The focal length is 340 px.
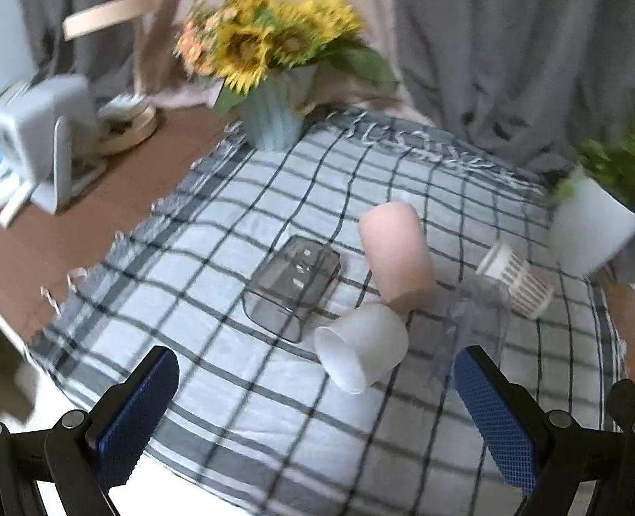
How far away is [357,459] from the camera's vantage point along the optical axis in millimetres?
252

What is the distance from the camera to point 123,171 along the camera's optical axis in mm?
499

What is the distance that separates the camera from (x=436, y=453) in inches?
10.11

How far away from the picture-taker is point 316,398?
11.38 inches

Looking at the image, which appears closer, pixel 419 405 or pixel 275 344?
pixel 419 405

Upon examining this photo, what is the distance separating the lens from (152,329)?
316 millimetres

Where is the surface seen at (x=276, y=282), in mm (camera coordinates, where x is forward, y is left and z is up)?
(366, 45, -27)

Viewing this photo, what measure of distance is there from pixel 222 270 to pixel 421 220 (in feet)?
0.936

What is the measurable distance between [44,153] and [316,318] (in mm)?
447

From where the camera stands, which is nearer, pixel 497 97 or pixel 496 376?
pixel 496 376

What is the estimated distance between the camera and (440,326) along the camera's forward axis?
0.351 meters

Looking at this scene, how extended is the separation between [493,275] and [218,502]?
0.361 meters

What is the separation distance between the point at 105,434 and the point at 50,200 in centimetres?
54.3

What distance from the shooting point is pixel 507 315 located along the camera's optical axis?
12.19 inches

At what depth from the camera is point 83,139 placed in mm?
411

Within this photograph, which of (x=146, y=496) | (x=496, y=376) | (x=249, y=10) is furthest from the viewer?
(x=249, y=10)

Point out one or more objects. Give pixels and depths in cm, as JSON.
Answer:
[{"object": "small white projector", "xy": [41, 145], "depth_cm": 33.7}, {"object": "smoky grey square cup", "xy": [293, 287], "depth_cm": 36.5}, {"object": "checked paper cup", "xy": [517, 279], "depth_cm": 33.7}, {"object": "pink cup", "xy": [397, 254], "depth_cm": 34.0}, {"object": "checked cloth", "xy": [222, 407], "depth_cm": 27.3}, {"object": "white plant pot", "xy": [594, 232], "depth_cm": 36.1}]

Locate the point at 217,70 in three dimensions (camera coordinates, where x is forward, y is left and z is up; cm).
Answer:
(37.9, 13.1, 24.6)
